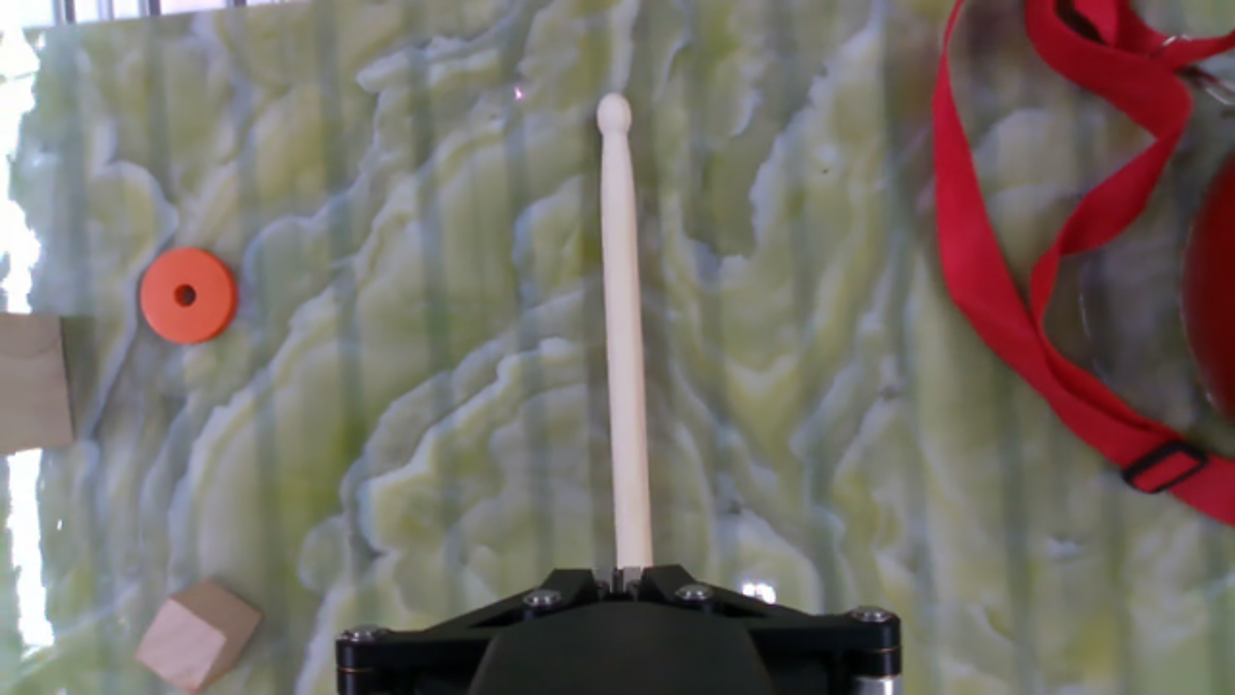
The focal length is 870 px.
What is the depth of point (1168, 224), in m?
0.365
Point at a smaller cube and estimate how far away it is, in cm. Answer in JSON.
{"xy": [203, 626], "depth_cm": 35.6}
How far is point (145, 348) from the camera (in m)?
0.391
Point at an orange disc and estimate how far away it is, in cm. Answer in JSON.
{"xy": [190, 292], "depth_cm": 39.0}
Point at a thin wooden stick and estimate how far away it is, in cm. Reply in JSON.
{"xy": [620, 224], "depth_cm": 36.7}
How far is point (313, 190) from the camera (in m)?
0.388
